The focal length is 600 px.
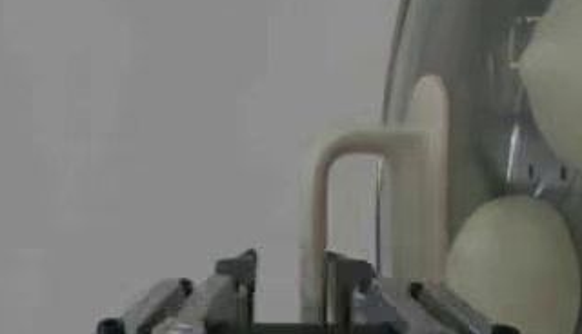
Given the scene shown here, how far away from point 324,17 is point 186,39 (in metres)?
0.115

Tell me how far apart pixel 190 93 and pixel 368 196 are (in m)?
0.176

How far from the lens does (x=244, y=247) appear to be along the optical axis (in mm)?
514

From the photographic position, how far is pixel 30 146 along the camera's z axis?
48.8 cm

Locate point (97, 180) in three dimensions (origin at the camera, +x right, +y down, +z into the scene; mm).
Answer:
(-163, 11, 497)

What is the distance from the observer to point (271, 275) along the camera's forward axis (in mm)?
518

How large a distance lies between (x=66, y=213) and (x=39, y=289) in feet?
0.228

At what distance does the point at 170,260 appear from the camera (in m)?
0.510

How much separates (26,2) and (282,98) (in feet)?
0.729

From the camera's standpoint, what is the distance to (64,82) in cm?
48.1

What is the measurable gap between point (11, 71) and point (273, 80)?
21.5cm

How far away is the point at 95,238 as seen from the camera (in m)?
0.504

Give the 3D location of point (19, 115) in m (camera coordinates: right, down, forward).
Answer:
(-0.225, -0.043, 0.482)

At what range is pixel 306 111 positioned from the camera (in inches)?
19.76

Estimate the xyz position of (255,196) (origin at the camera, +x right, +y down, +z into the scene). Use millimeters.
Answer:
(-31, 24, 508)

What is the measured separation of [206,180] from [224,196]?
0.81 inches

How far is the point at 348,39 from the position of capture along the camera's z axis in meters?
0.491

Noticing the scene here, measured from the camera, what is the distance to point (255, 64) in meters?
0.491
